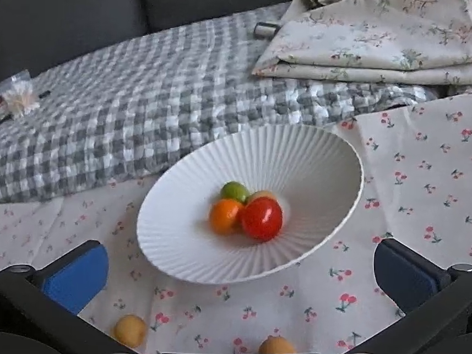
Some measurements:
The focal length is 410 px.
**Question:** If this image were projected onto a thin translucent screen, which side of the red tomato near (261, 217) would the small tan fruit near (129, 328) seem to be on, right or left, to someone standing beside the projector?
**Answer:** left

**Question:** Suppose the gripper picks items starting from the bottom of the frame and working up. Which of the small tan fruit near (129, 328) or the red tomato near (261, 217) does it pick second?
**Answer:** the red tomato

**Question:** Which side edge of the image is the white ribbed plate near (313, 170) not close to, right or left?
**Answer:** left

**Question:** Pulling a string tight with the small tan fruit near (129, 328) as the anchor and the green fruit near (233, 190) as the far end, which way does it stretch in the image, left or right?
**Answer:** right

